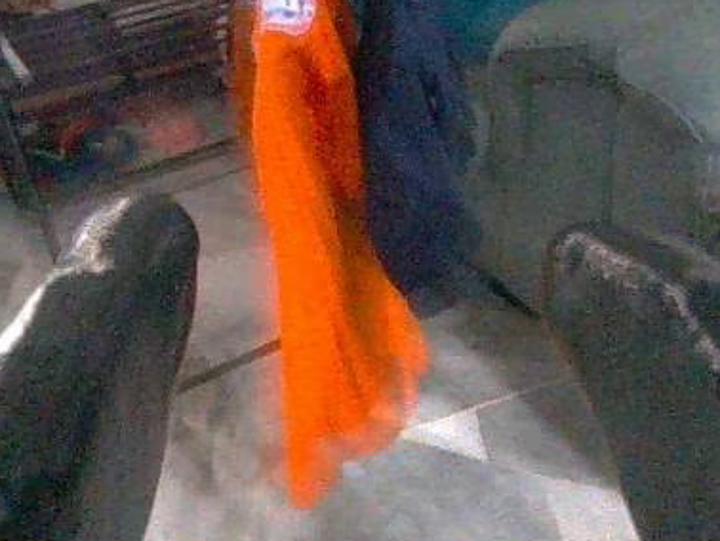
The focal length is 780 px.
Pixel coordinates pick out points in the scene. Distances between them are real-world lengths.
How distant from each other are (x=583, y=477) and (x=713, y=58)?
1.865 feet

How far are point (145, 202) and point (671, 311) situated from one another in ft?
0.20

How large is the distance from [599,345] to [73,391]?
0.192 feet

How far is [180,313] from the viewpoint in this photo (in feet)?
0.30

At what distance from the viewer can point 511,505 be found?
106.1 cm

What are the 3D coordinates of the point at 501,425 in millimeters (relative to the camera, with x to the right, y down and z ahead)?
(207, 225, 1166)

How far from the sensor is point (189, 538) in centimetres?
106.3

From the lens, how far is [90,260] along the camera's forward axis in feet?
0.26

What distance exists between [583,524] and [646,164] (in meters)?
0.46

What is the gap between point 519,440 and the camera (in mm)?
1141

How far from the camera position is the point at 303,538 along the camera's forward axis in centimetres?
104.7

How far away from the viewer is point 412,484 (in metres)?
1.10

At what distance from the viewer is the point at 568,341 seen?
102mm

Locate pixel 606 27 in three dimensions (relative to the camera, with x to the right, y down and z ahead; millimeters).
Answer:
(310, -304, 961)

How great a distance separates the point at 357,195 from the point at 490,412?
0.58 metres

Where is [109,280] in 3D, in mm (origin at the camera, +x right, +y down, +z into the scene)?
(-24, 1, 75)

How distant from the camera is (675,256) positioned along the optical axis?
83mm

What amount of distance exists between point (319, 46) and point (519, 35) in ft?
1.64
